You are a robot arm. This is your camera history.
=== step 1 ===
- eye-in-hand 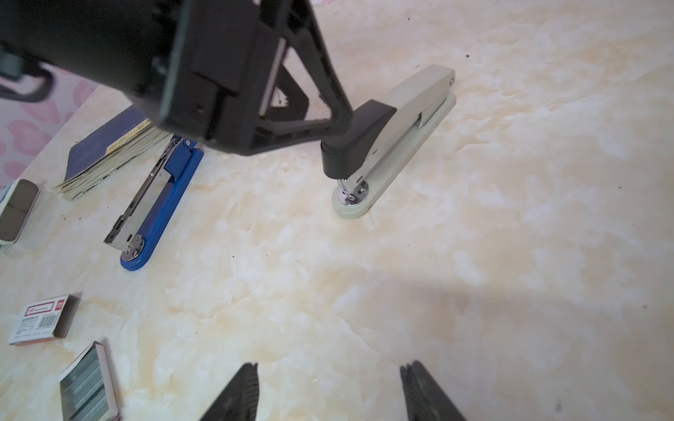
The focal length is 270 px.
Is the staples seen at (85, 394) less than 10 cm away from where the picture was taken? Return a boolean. false
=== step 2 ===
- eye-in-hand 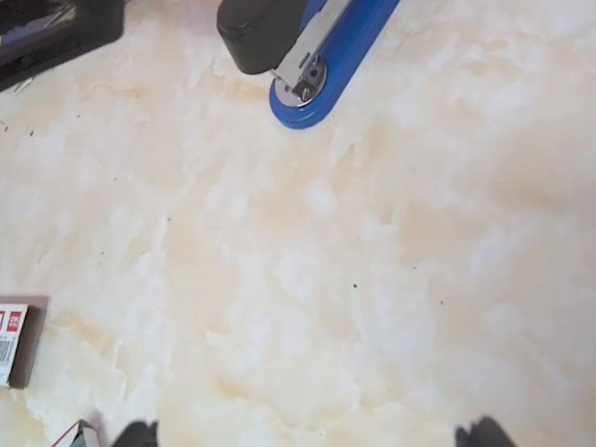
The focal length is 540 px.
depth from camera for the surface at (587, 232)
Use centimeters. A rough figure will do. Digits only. 19
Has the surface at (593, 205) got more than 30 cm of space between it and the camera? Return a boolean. false
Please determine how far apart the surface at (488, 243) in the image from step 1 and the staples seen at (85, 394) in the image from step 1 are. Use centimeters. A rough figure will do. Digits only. 34
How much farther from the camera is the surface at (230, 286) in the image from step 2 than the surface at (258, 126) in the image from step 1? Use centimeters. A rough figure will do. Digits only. 15
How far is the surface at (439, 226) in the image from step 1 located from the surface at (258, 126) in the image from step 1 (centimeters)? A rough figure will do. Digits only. 16
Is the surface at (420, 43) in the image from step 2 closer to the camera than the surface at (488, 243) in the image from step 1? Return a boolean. false
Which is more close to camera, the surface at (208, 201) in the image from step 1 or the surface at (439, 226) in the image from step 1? surface at (439, 226) in the image from step 1
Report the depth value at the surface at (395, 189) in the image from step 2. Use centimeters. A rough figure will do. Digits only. 23
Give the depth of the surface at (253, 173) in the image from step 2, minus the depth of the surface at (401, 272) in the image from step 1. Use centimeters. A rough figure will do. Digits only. 7
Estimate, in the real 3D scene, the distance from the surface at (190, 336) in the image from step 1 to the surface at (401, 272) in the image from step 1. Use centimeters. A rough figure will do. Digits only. 18
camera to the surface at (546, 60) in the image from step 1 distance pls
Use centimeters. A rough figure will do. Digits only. 26
